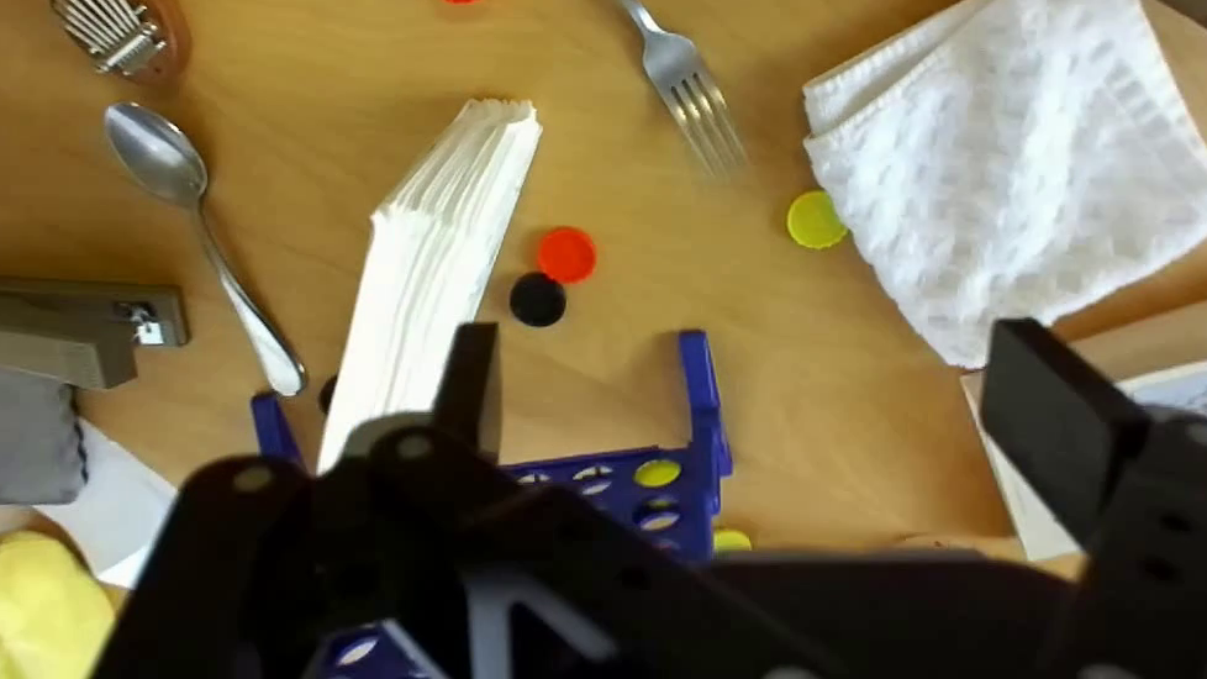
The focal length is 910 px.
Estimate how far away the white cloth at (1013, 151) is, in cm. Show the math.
Actual span ≈ 15.5 cm
Endpoints: (939, 14), (1094, 300)
Span in the image = sqrt((1094 - 939)^2 + (300 - 14)^2) = 325 px
Distance = focal length * actual span / span in the image = 910 * 15.5 / 325 = 43.4 cm
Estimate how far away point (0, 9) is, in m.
0.475
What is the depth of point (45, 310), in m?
0.531
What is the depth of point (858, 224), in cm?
44.4
